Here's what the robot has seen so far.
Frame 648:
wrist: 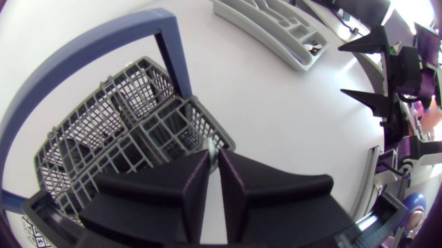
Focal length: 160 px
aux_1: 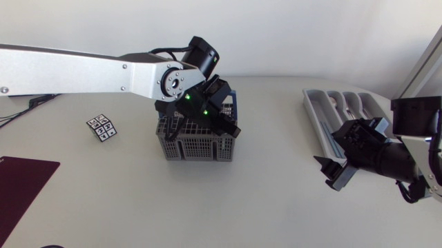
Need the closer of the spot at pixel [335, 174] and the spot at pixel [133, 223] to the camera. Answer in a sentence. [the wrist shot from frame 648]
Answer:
Looking at the spot at pixel [335, 174] and the spot at pixel [133, 223], the camera sits closer to the spot at pixel [133, 223].
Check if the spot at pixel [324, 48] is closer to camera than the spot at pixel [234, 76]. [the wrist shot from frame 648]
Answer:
Nope
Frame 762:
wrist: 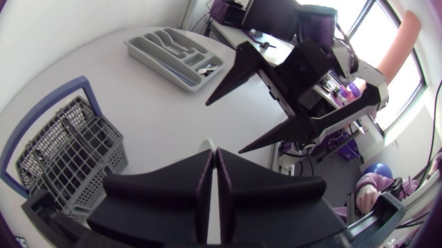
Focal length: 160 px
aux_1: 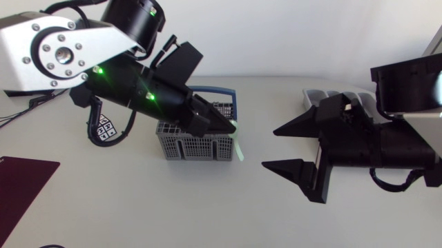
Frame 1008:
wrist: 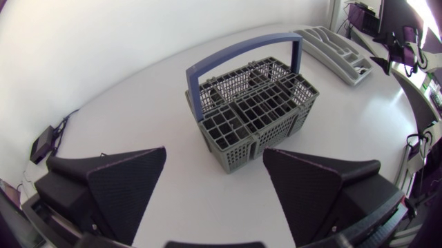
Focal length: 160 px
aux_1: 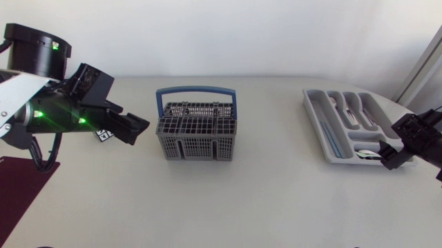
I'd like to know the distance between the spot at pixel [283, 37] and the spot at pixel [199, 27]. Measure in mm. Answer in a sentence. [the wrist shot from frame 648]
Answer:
The segment joining the spot at pixel [283, 37] and the spot at pixel [199, 27] has a length of 237 millimeters.
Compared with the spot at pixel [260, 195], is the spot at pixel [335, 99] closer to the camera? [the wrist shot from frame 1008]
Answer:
Nope
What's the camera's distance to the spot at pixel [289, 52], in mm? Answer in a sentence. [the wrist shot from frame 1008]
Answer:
The spot at pixel [289, 52] appears at a camera distance of 548 millimeters.
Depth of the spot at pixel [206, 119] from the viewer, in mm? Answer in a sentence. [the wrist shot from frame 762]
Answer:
Measured from the camera, the spot at pixel [206, 119] is 470 millimeters away.
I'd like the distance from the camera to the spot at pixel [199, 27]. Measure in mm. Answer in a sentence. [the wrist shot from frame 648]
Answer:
The spot at pixel [199, 27] sits 390 millimeters from the camera.
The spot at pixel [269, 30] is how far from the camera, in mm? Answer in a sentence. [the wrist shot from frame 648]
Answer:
Looking through the camera, the spot at pixel [269, 30] is about 398 millimeters away.
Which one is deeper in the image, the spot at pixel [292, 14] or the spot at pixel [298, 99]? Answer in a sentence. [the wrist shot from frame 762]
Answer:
Of the spot at pixel [298, 99] and the spot at pixel [292, 14], the one farther from the camera is the spot at pixel [292, 14].
